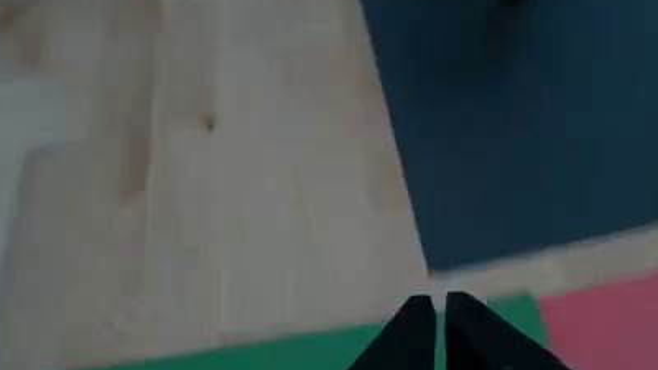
> What's the distance to the surface at (201, 354) from the camera position in inches? A rough figure will do. Just the number.
11
> In terms of distance to the camera, which is greater: the surface at (630, 178) or the surface at (194, 9)?
surface at (194, 9)
> Can you tell how far the surface at (150, 175) is from the camera in inches? A rough figure will do. Just the number.
13
> Between the surface at (604, 357) and the surface at (209, 138), which is at greater depth?
surface at (209, 138)
> Could you estimate how far the surface at (240, 183) is from the camera in inches? A rough figure will do. Just the number.
13
